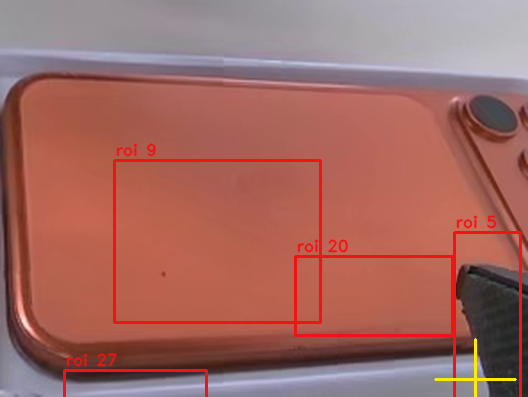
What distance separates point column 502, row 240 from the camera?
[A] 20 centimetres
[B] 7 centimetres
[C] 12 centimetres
A
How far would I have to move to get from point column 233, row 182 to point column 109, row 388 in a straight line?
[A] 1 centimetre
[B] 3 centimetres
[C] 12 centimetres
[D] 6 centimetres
D
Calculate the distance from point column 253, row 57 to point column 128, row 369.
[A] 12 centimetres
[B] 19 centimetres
A
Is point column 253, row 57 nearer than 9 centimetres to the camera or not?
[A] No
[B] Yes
A
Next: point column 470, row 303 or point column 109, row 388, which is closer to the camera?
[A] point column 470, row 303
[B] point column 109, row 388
A
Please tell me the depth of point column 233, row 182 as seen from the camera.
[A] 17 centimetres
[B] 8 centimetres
A
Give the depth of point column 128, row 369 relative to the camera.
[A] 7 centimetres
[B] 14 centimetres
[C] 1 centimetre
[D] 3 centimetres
B
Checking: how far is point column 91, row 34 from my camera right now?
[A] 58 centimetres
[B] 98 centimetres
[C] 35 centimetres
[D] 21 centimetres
D
